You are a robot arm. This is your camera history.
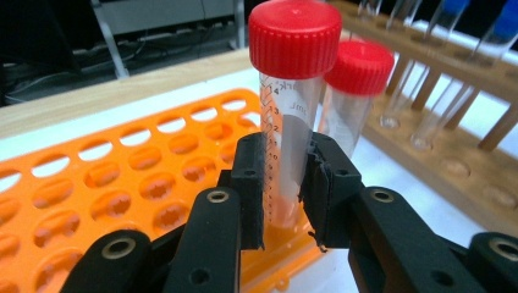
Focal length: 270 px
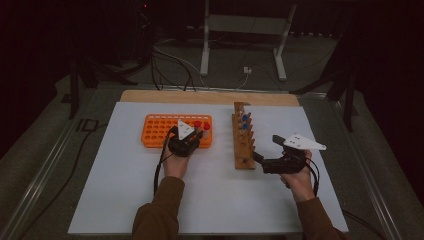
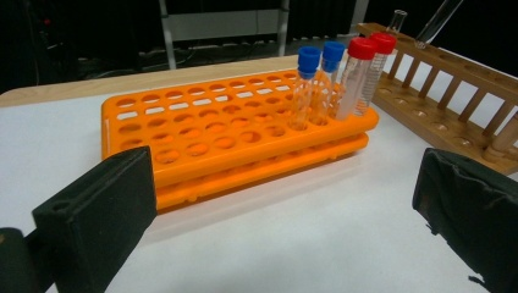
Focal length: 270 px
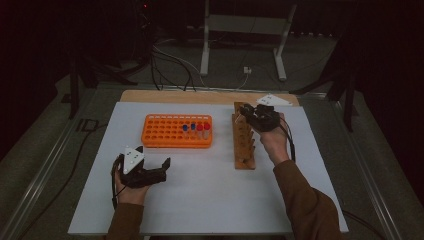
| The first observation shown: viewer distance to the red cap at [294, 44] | 4.7 cm |
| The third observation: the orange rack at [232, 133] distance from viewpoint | 22.2 cm |
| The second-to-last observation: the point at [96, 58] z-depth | 171.6 cm |
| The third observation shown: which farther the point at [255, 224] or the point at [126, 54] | The point at [126, 54] |
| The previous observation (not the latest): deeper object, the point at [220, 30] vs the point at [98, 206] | The point at [220, 30] |
